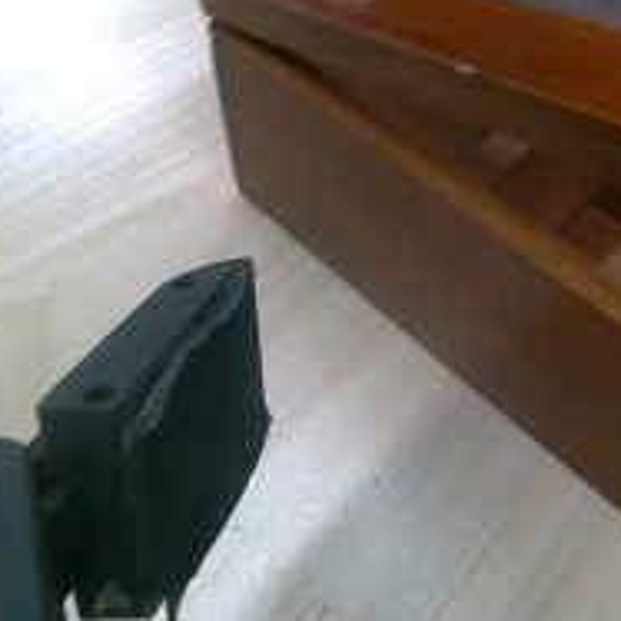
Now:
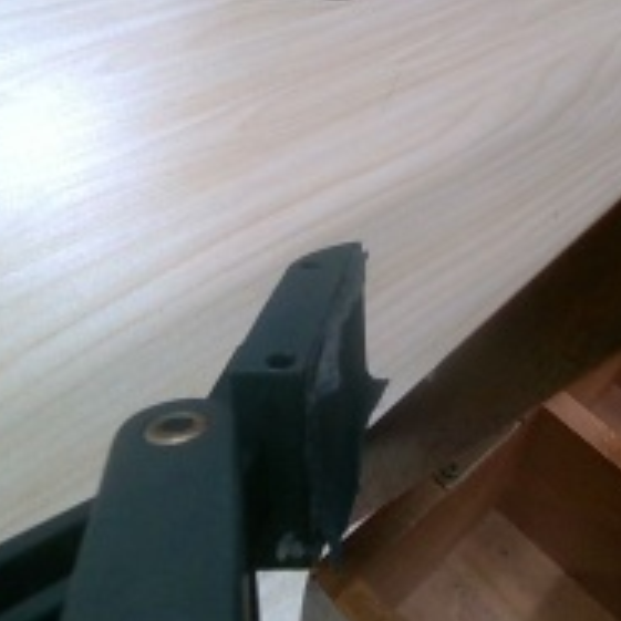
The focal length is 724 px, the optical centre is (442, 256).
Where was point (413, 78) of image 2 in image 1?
out of view
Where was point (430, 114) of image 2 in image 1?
out of view
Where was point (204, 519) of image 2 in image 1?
on the gripper
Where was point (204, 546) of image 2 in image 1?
on the gripper
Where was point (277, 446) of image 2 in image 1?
on the gripper
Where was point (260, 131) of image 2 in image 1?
out of view
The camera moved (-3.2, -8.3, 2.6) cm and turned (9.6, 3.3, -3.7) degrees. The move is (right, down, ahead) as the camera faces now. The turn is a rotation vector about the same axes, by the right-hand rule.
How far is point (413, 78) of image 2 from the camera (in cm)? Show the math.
Same point in image 1: out of view, so can't triangulate
Depth ≈ 36.3 cm
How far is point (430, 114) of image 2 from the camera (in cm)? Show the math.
Same point in image 1: out of view, so can't triangulate
Depth ≈ 34.2 cm
